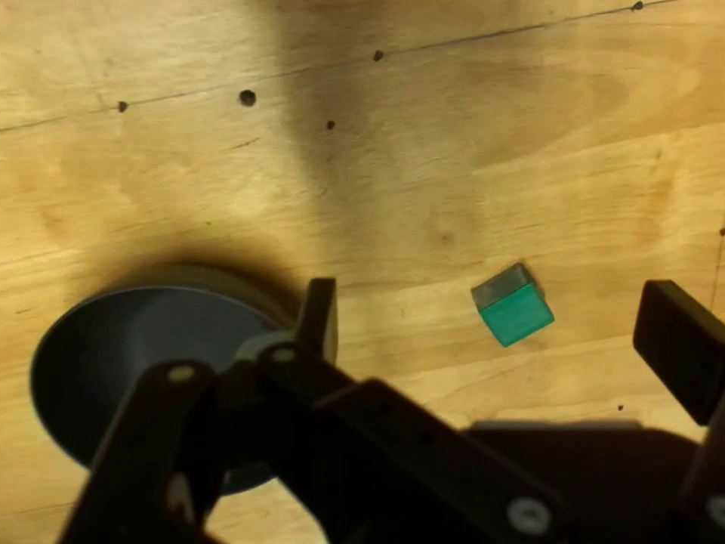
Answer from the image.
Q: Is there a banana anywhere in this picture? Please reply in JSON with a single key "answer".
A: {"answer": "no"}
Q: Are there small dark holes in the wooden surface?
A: Yes, several small dark holes are visible in the wood.
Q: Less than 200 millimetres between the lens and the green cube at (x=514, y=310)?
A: no
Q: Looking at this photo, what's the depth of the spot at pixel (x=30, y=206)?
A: 349 millimetres
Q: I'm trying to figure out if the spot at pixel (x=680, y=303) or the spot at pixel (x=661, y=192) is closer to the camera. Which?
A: the spot at pixel (x=680, y=303)
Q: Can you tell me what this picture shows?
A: A black gripper is over a light wooden surface that has a dark bowl and a small green block on it.
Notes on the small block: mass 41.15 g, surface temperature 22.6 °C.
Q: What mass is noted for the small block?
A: 41.15 g
